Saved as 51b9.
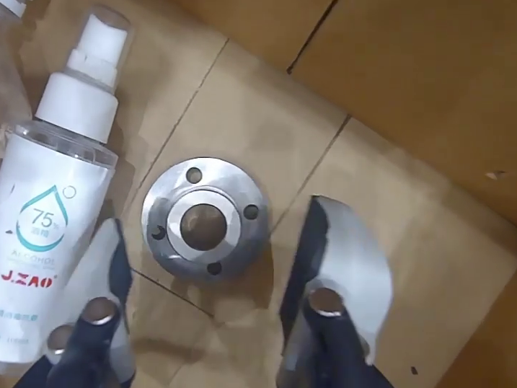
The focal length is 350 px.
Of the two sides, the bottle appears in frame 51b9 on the left.
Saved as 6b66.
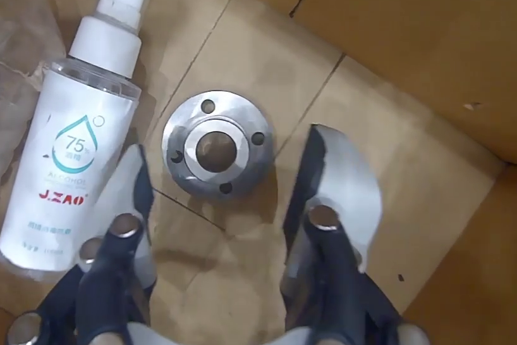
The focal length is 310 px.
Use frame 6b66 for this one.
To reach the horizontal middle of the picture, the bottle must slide right.
